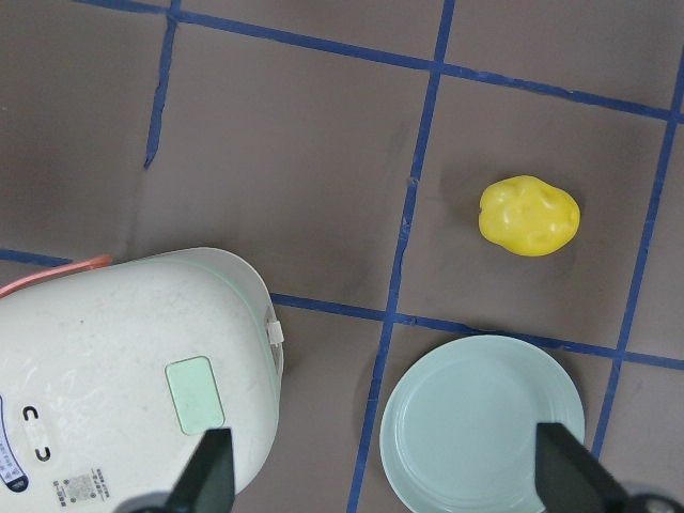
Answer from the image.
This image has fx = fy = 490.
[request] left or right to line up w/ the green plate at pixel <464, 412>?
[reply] Right, judging by the image.
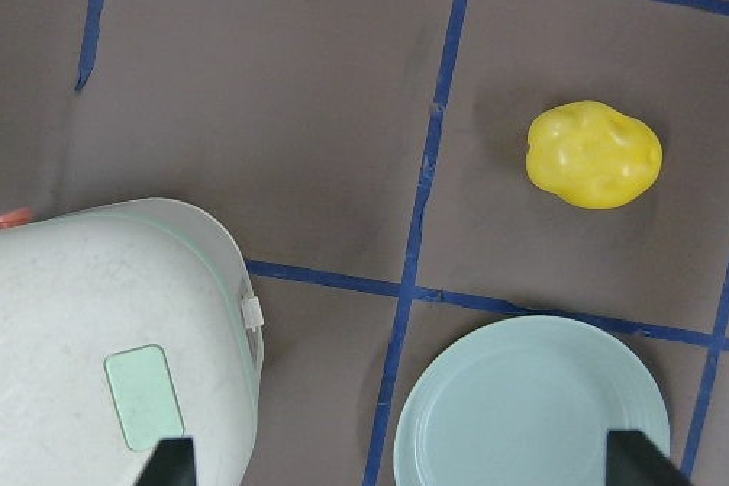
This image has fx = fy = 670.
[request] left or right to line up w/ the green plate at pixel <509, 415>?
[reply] Right, judging by the image.
